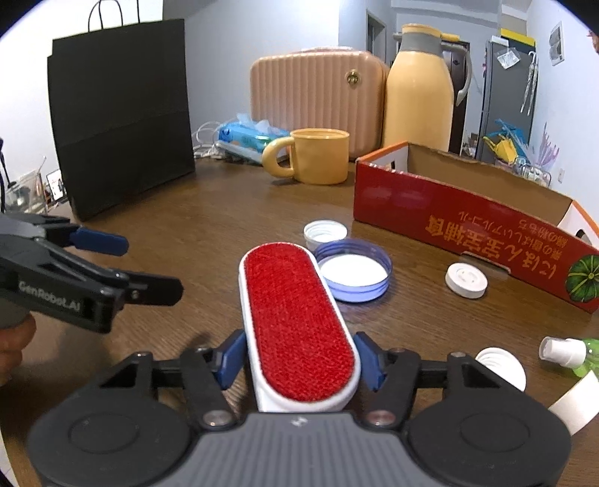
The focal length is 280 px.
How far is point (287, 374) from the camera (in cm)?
11.1
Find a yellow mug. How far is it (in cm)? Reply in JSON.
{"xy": [318, 156], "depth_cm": 39.6}
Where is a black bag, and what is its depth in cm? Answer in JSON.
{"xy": [120, 131], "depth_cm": 34.9}
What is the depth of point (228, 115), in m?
3.145
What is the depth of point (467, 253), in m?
0.258
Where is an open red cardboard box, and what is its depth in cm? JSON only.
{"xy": [467, 225], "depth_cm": 24.0}
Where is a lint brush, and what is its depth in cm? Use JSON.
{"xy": [296, 311], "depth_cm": 14.0}
